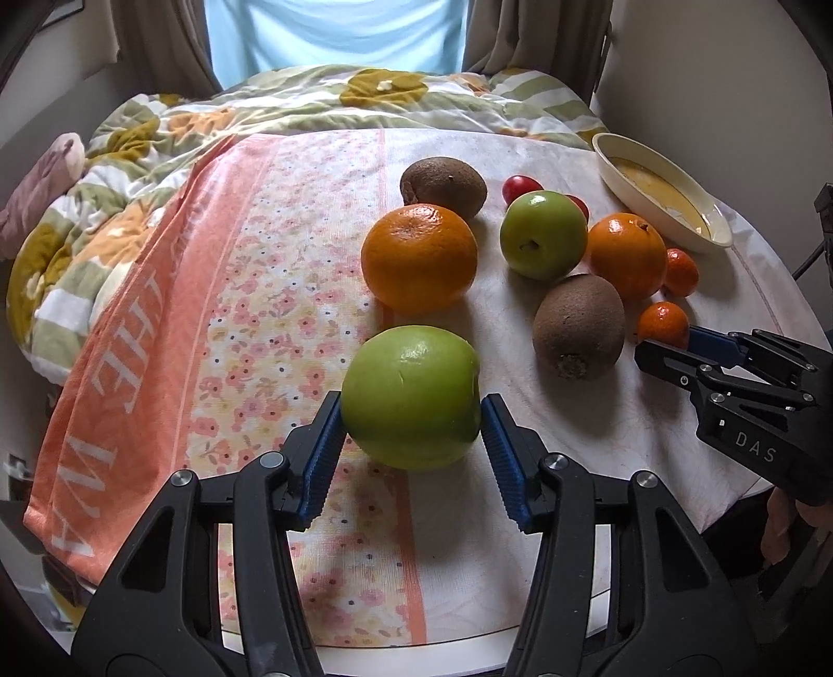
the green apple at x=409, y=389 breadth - 4.4cm.
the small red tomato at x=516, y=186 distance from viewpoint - 21.2cm.
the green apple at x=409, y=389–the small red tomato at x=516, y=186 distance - 18.4cm.
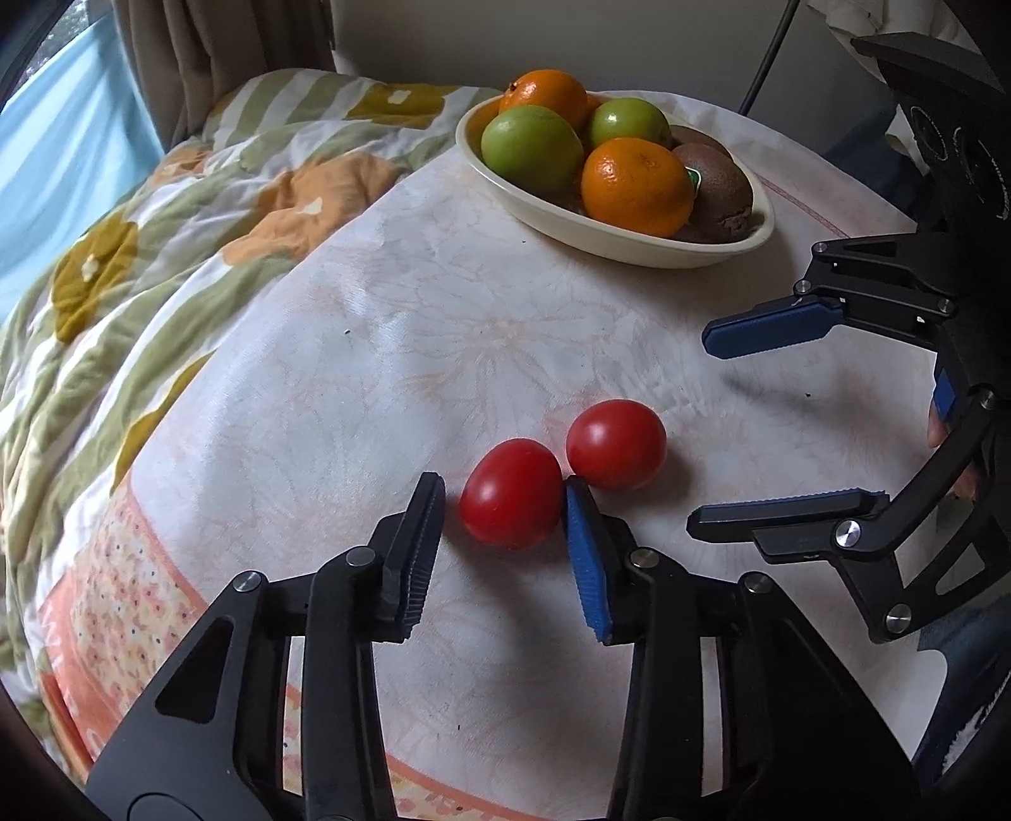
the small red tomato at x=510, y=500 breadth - 2.9cm.
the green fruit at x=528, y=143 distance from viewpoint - 16.2cm.
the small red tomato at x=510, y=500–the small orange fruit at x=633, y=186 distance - 14.1cm.
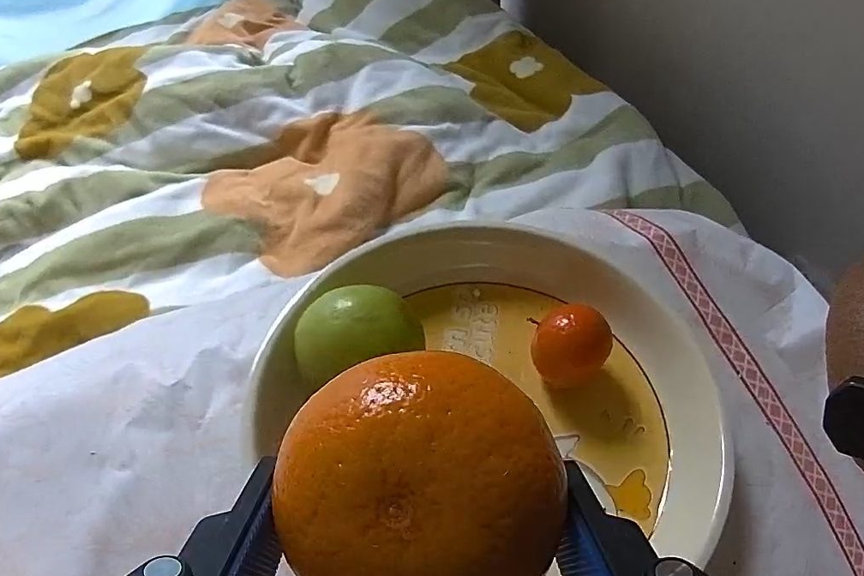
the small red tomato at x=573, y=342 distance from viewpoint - 21.3cm.
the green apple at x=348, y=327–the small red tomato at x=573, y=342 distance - 9.2cm.
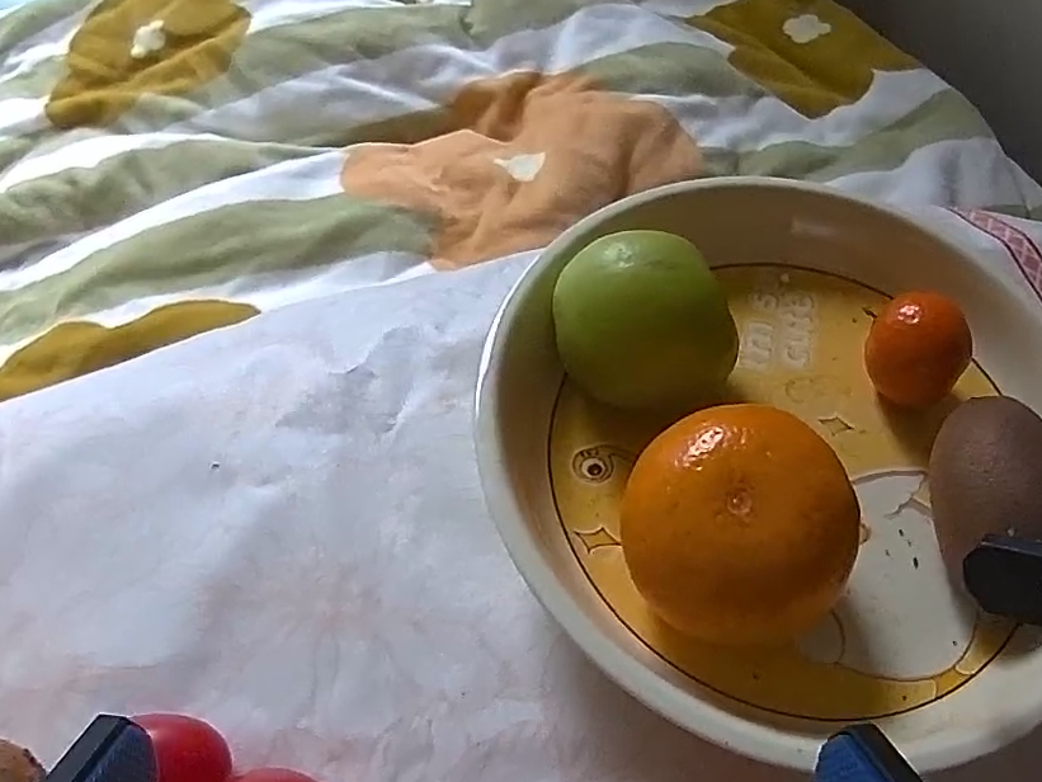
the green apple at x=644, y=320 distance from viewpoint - 19.6cm.
